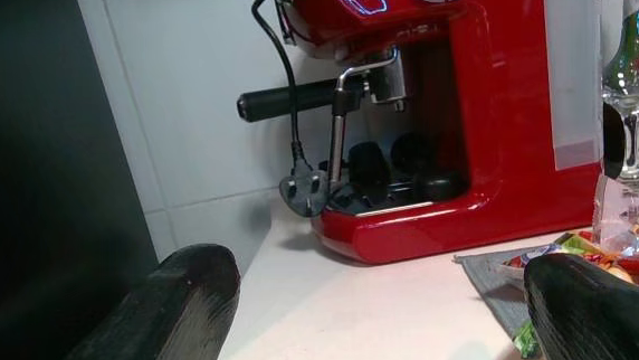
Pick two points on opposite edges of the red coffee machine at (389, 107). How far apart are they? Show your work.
True span ≈ 31.4 cm
Edges: (239, 107), (599, 107)
Span in pixels = 599 − 239 = 360 px
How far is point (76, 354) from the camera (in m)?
0.062
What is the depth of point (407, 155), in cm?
49.1
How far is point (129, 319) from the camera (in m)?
0.067
